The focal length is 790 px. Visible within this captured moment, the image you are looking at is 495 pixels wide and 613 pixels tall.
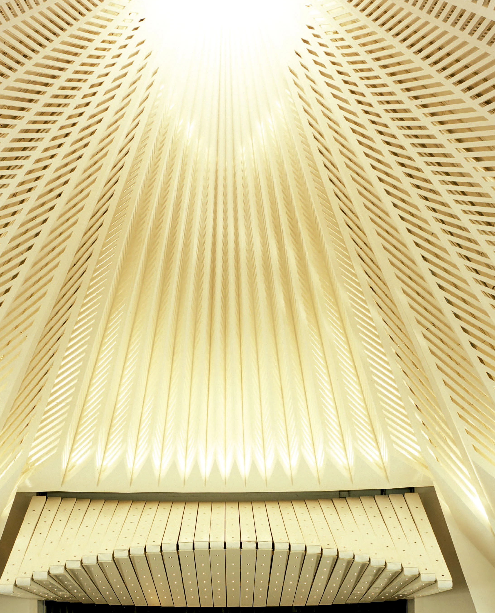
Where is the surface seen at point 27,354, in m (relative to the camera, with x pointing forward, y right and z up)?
(12.03, -3.41, -0.75)

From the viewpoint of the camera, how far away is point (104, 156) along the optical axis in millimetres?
11277

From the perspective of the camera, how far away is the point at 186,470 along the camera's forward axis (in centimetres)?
1558

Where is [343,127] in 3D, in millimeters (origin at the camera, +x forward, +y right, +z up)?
(10714, 1259, 2341)

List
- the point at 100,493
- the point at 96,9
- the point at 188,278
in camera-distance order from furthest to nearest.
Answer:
the point at 100,493
the point at 188,278
the point at 96,9

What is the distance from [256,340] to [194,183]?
3603 millimetres

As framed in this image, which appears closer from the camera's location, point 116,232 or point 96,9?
point 96,9

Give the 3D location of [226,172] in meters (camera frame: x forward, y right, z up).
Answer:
(12.02, -0.32, 1.99)

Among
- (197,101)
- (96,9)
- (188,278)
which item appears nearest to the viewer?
(96,9)

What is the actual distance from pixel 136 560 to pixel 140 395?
3.09 meters

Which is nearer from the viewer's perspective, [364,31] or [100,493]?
[364,31]

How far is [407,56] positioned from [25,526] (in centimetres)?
1131

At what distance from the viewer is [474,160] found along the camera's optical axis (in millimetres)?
9815

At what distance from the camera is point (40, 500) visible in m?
16.2

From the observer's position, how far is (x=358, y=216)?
39.2 feet

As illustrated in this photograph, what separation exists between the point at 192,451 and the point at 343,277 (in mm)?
4949

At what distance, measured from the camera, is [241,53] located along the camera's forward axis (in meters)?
10.9

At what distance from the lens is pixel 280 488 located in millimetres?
15657

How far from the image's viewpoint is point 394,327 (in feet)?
43.4

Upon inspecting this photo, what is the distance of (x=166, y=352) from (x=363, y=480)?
474cm

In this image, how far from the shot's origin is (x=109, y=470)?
15543 mm

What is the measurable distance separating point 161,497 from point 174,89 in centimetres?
881

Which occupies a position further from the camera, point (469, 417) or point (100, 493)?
point (100, 493)
